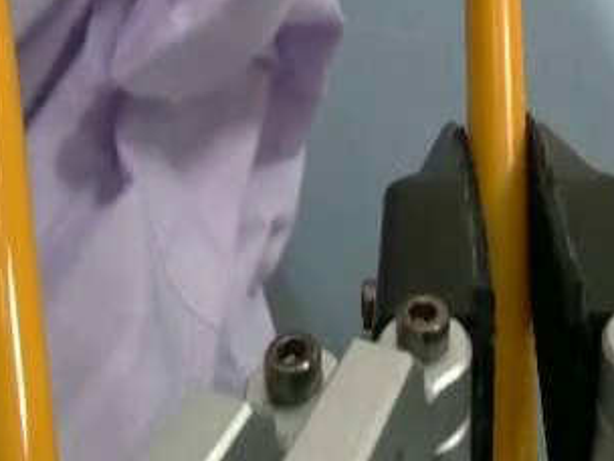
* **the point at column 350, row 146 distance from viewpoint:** 60.8 cm
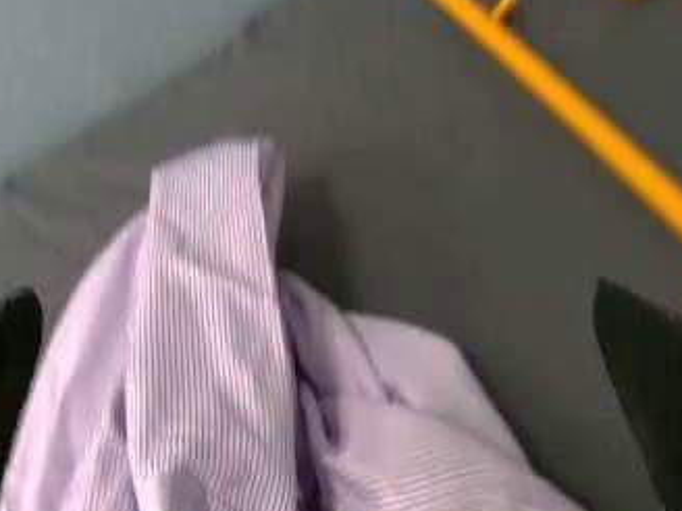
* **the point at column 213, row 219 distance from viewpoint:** 29.8 cm
